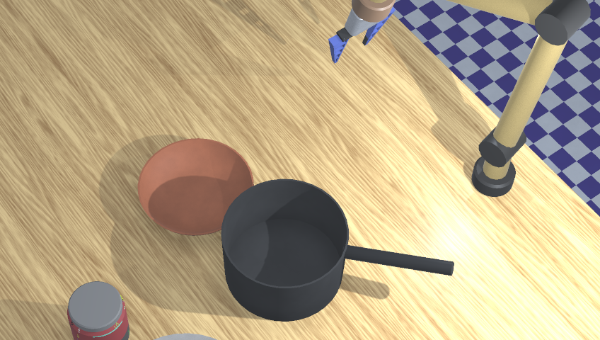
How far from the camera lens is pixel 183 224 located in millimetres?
2039

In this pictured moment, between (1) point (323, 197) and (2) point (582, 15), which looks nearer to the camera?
(2) point (582, 15)

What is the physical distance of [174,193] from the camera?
2.078 m

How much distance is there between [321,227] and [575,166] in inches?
45.30

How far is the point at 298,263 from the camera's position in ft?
6.587

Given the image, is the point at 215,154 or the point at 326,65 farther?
the point at 326,65

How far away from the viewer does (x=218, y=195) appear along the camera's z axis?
2.079 meters

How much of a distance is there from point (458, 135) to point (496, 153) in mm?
175

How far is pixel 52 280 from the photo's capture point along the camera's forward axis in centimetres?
198.2

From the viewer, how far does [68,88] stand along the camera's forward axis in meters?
2.204

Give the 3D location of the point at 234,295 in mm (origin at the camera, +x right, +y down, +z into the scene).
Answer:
(-105, 202, 1966)

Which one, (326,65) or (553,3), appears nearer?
(553,3)

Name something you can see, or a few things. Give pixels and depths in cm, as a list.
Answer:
- bowl (192, 185): 208.9 cm

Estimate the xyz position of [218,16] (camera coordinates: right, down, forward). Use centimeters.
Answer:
(-15.4, -28.9, 230.9)

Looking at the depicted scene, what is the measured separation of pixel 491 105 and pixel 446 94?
2.929ft

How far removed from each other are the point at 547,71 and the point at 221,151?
589 mm

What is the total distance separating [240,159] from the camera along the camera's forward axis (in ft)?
6.821

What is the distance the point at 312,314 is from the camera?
1959 millimetres
